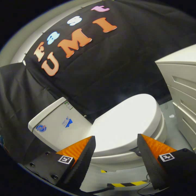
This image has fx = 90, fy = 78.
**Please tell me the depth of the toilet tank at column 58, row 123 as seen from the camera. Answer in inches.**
21.2 in

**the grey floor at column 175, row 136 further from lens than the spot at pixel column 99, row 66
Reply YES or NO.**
NO

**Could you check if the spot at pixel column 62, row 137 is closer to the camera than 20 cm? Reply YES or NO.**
NO

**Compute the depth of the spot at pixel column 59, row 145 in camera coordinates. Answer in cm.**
42.7 cm

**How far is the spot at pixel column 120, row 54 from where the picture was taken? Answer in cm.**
92.8 cm

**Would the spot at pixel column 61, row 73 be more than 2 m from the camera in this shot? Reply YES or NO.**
NO

